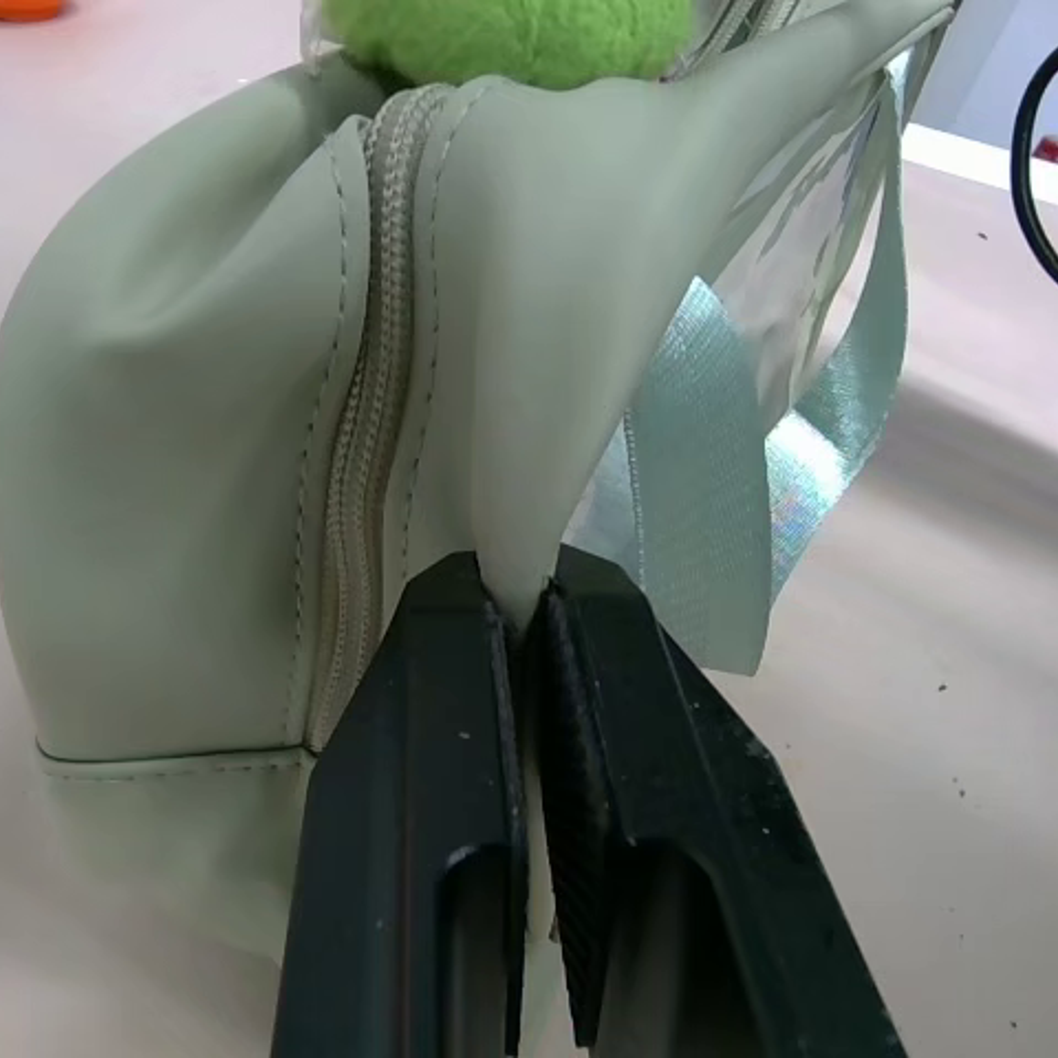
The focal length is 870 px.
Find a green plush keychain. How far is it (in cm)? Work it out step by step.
Position in the image: (532, 42)
Edge pixels: (344, 45), (684, 45)
Span in the image = 684 - 344 = 340 px
Physical span ~ 4.4 cm
Distance from the camera = focal length * physical span / span in the image = 870 * 4.4 / 340 = 11.3 cm
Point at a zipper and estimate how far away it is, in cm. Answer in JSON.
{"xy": [395, 137], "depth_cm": 9.4}
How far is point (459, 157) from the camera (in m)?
0.09
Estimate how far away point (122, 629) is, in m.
0.11
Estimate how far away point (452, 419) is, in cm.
9.6
